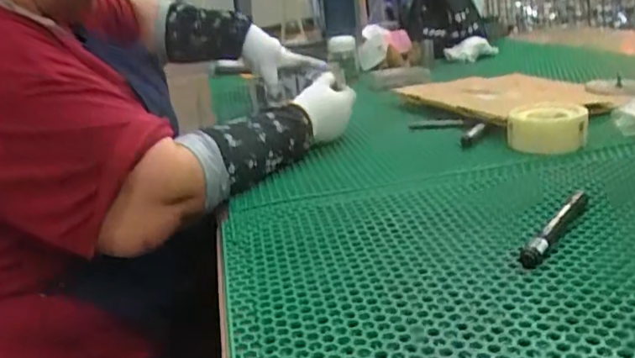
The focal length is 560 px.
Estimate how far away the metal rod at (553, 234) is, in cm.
51.2
